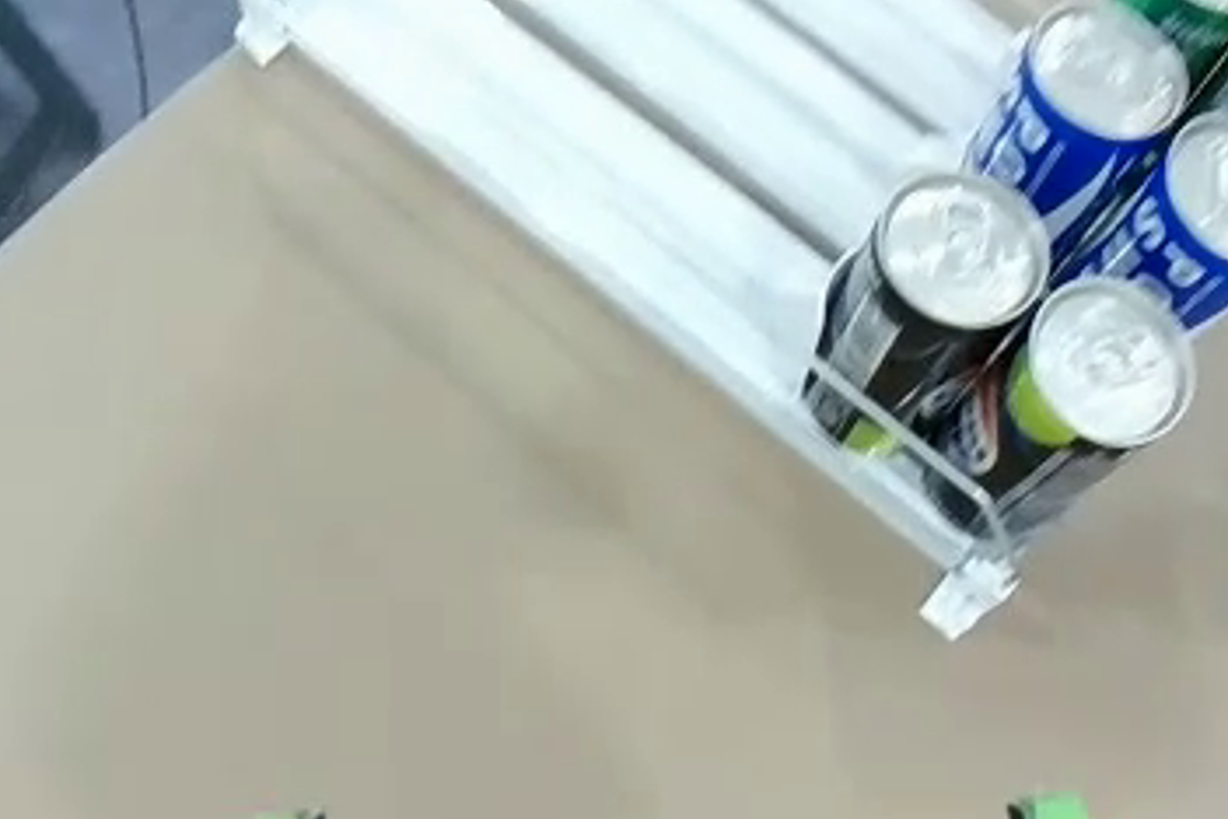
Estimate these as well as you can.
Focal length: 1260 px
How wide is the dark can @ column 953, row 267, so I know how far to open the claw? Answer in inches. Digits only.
1.9
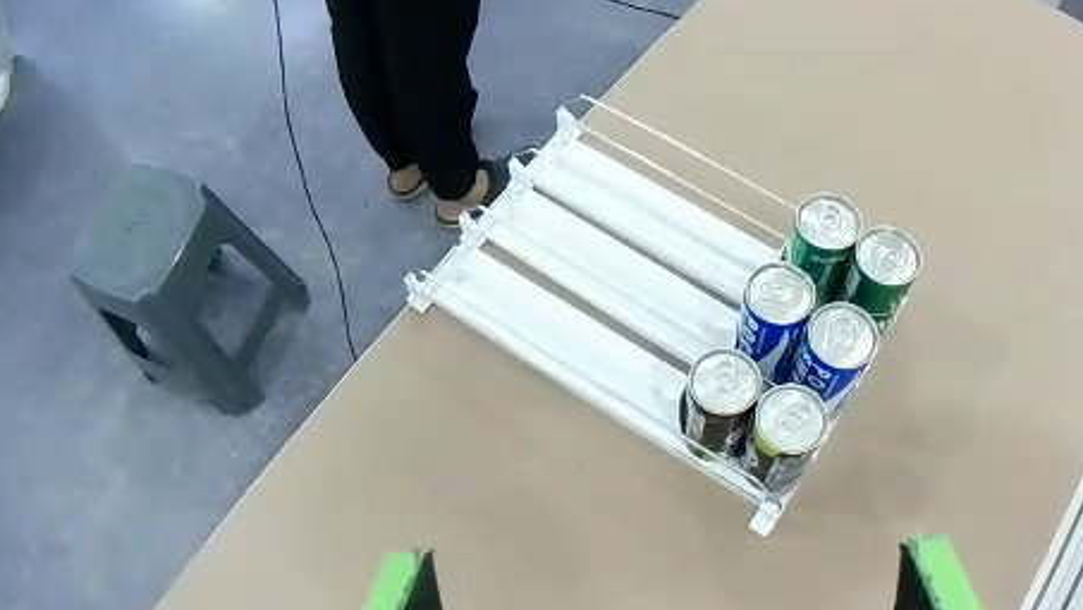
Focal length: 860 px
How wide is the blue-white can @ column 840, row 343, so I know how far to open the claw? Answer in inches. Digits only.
1.9
